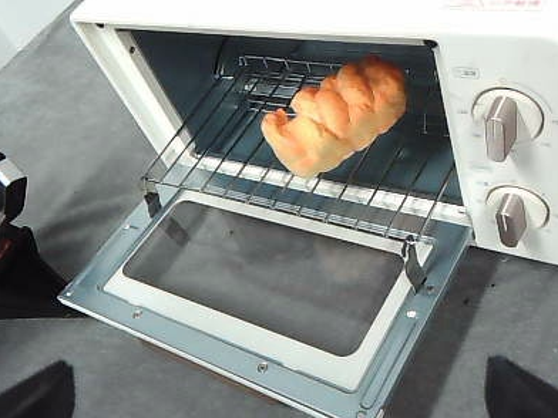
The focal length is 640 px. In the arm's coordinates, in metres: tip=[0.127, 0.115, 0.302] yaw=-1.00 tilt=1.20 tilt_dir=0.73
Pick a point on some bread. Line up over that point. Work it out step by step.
Bread: pixel (358, 103)
Going straight down, the gripper lands: below the picture
Error right in the picture ≈ -0.002 m
Error up in the picture ≈ 0.306 m
Picture right, in the arm's axes = (cos(yaw), sin(yaw)) = (cos(-1.00), sin(-1.00)) = (0.540, -0.841)
Picture up, in the arm's axes = (-sin(yaw), cos(yaw)) = (0.841, 0.540)
Move = error right × picture right + error up × picture up = -0.002 × (0.540, -0.841) + 0.306 × (0.841, 0.540) = (0.256, 0.167) m
Target = tip + move = (0.127, 0.115) + (0.256, 0.167) = (0.383, 0.282) m
Length of the move = √(0.256² + 0.167²) = 0.306 m
Lined up before moving (within 0.02 m)? 0.306 ≥ 0.02, so no
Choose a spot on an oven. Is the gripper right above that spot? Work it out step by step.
Oven: pixel (293, 285)
Going straight down, the gripper lands: below the picture
Error right in the picture ≈ -0.094 m
Error up in the picture ≈ 0.263 m
Picture right, in the arm's axes = (cos(yaw), sin(yaw)) = (cos(-1.00), sin(-1.00)) = (0.540, -0.841)
Picture up, in the arm's axes = (-sin(yaw), cos(yaw)) = (0.841, 0.540)
Move = error right × picture right + error up × picture up = -0.094 × (0.540, -0.841) + 0.263 × (0.841, 0.540) = (0.170, 0.221) m
Target = tip + move = (0.127, 0.115) + (0.170, 0.221) = (0.297, 0.336) m
Length of the move = √(0.170² + 0.221²) = 0.279 m
Lined up (within 0.02 m)? 0.279 ≥ 0.02, so no
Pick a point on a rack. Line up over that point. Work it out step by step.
Rack: pixel (379, 195)
Going straight down, the gripper lands: below the picture
Error right in the picture ≈ -0.008 m
Error up in the picture ≈ 0.287 m
Picture right, in the arm's axes = (cos(yaw), sin(yaw)) = (cos(-1.00), sin(-1.00)) = (0.540, -0.841)
Picture up, in the arm's axes = (-sin(yaw), cos(yaw)) = (0.841, 0.540)
Move = error right × picture right + error up × picture up = -0.008 × (0.540, -0.841) + 0.287 × (0.841, 0.540) = (0.237, 0.162) m
Target = tip + move = (0.127, 0.115) + (0.237, 0.162) = (0.364, 0.277) m
Length of the move = √(0.237² + 0.162²) = 0.287 m
Lined up before moving (within 0.02 m)? 0.287 ≥ 0.02, so no
